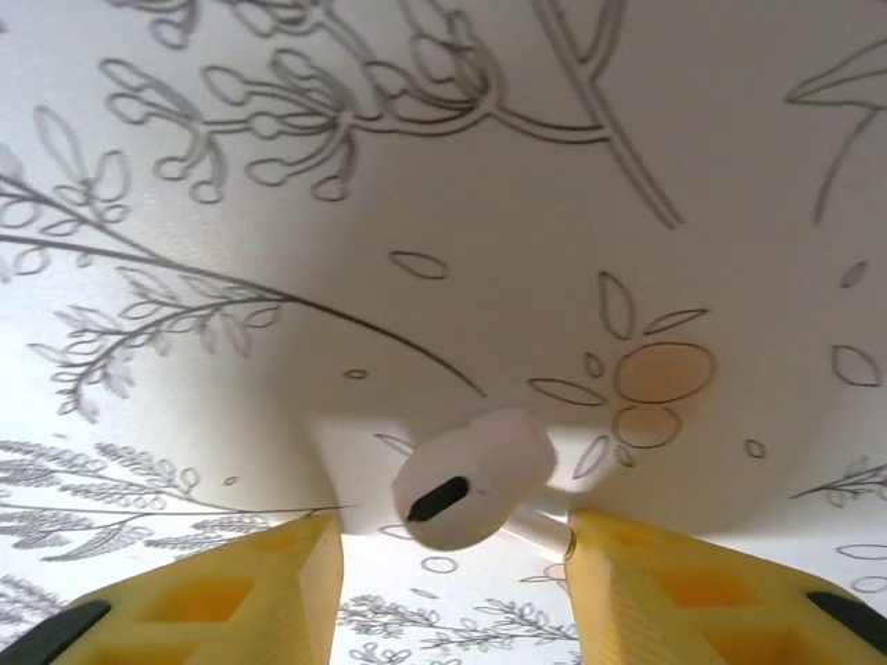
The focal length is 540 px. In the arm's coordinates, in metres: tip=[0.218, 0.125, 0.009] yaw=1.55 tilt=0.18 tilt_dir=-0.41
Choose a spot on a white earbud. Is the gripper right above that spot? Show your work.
White earbud: at (460, 488)
Where the gripper would land: (454, 529)
Gap right in the image: about 0.002 m
Gap up in the image: about 0.023 m
Image right, in the arm's axes = (cos(yaw), sin(yaw)) = (cos(1.55), sin(1.55)) = (0.021, 1.000)
Image up, in the arm's axes = (-sin(yaw), cos(yaw)) = (-1.000, 0.021)
Move = gap right * image right + gap up * image up = 0.002 * (0.021, 1.000) + 0.023 * (-1.000, 0.021) = (-0.023, 0.002) m
New position = tip + move = (0.218, 0.125) + (-0.023, 0.002) = (0.195, 0.127) m
Distance to move = sqrt((-0.023)^2 + 0.002^2) = 0.023 m
Lined up (within 0.02 m)? 0.023 >= 0.02, so no
